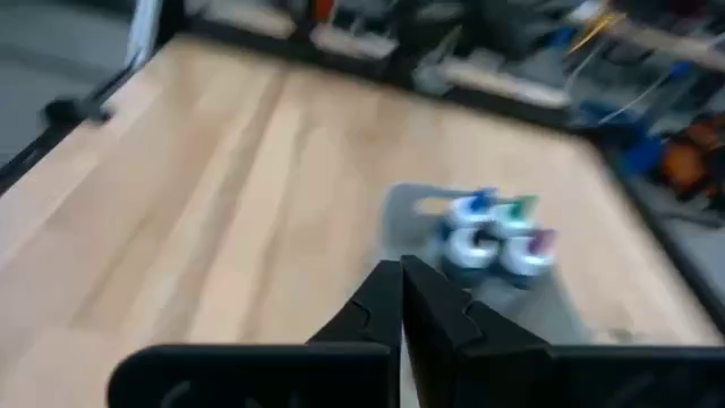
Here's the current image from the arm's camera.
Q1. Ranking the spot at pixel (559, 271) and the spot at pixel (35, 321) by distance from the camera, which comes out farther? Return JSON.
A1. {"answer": "spot at pixel (559, 271)"}

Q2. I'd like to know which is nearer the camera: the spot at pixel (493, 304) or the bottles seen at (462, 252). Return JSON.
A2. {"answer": "bottles seen at (462, 252)"}

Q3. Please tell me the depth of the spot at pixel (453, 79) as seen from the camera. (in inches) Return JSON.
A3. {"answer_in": 26.2}

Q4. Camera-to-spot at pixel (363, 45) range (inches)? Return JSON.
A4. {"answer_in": 26.8}

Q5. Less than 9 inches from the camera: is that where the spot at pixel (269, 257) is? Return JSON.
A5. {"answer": false}

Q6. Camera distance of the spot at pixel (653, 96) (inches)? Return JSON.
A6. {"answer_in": 107.7}

